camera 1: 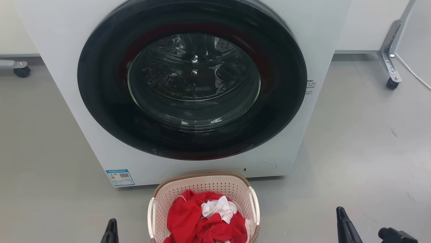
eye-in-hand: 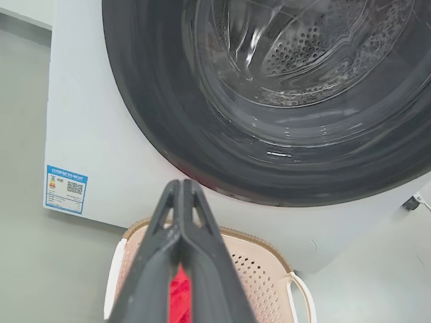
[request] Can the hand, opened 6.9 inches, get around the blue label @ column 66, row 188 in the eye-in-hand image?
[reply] yes
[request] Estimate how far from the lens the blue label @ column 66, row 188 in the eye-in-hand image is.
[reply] 21.9 inches
